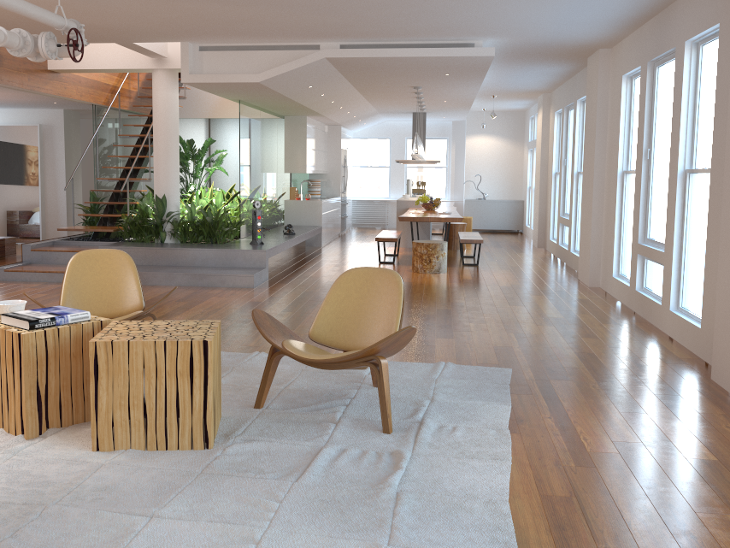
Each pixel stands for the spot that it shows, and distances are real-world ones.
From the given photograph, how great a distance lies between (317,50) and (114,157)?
5091mm

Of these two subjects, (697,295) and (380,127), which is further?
(380,127)

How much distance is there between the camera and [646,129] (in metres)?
7.10

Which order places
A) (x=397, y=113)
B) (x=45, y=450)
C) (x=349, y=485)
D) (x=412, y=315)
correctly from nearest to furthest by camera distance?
(x=349, y=485)
(x=45, y=450)
(x=412, y=315)
(x=397, y=113)

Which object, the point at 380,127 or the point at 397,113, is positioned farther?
the point at 380,127

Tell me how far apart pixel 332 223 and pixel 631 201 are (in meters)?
7.46

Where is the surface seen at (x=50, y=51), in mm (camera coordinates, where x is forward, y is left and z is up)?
(5799, 2454, 1732)

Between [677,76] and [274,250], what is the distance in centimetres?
509

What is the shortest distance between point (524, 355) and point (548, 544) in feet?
9.38

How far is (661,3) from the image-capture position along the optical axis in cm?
631

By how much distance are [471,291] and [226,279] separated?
8.96 feet

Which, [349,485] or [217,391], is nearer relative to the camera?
[349,485]

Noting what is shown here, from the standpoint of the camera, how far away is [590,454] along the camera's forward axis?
11.7 feet

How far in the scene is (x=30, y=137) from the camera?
12956mm

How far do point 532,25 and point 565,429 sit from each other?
463cm

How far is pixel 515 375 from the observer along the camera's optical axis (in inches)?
194

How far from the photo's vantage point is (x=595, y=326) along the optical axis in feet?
21.6

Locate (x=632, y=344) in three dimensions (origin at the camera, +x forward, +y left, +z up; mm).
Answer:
(5876, -2048, -541)

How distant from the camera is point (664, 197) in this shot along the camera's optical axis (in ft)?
21.9

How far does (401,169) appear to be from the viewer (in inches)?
710

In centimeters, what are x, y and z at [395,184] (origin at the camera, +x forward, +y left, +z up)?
(1809, -72, 215)

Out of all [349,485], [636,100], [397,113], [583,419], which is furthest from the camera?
[397,113]

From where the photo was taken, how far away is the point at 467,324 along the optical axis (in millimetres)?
6572
